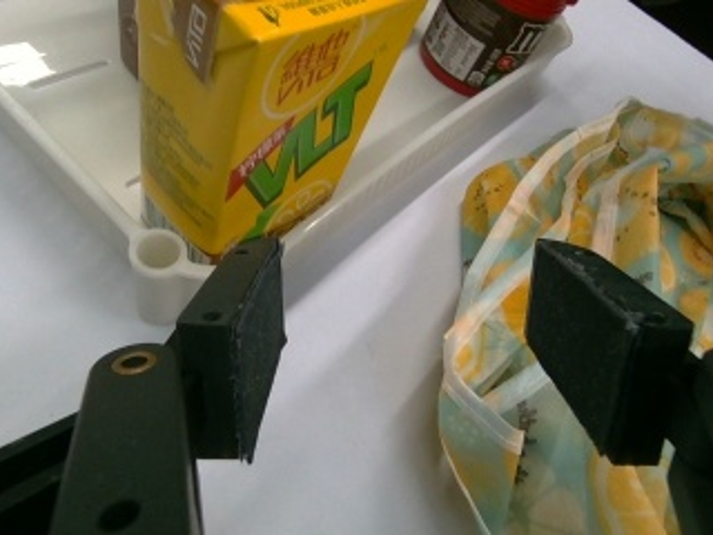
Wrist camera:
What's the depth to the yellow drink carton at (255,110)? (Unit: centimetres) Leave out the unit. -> 11.5
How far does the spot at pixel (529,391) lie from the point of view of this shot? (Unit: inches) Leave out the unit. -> 5.9
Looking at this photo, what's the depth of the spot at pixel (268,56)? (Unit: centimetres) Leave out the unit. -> 10.3
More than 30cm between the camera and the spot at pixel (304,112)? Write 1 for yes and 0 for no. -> 0
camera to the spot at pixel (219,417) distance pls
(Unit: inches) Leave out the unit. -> 2.9
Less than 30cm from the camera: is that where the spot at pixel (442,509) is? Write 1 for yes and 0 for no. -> 1
